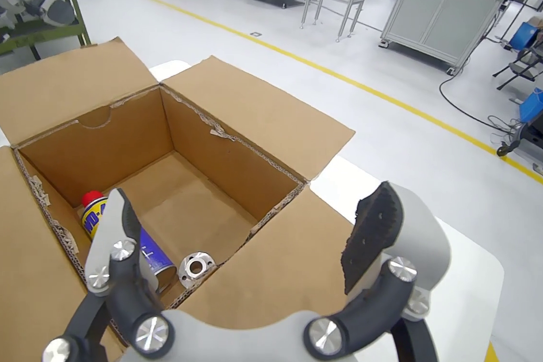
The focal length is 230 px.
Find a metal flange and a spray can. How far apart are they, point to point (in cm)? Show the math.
Metal flange: pixel (195, 268), depth ≈ 33.8 cm
Spray can: pixel (93, 215), depth ≈ 31.9 cm
Gap in the image plane ≈ 16.1 cm
Depth gap = 33.8 - 31.9 = 1.9 cm
Total distance = √(gap in the image plane² + depth gap²) = √(16.1² + 1.9²) = 16.2 cm
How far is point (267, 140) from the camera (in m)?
0.307
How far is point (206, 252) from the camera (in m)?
0.361
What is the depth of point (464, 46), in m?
2.285
